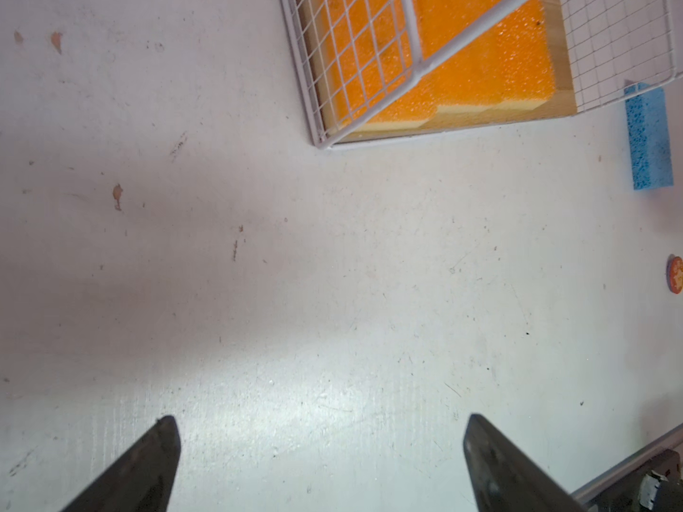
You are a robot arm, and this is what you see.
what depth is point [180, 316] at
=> About 14.9 centimeters from the camera.
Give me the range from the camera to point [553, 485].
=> Depth: 7.1 centimeters.
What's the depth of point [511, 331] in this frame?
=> Around 28.5 centimeters.
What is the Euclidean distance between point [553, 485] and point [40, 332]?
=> Roughly 17.5 centimeters in a straight line.
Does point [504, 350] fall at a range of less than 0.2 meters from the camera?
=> No.
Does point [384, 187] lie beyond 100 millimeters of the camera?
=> Yes.
